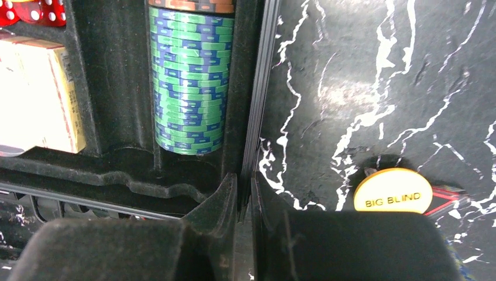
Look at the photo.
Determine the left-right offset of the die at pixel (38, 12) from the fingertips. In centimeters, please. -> Roughly 10 centimeters to the left.
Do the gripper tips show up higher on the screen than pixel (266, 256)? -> Yes.
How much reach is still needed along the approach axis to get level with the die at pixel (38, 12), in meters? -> About 0.06 meters along the axis.
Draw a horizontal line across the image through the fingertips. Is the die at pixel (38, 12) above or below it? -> In the image, the die at pixel (38, 12) is above the fingertips.
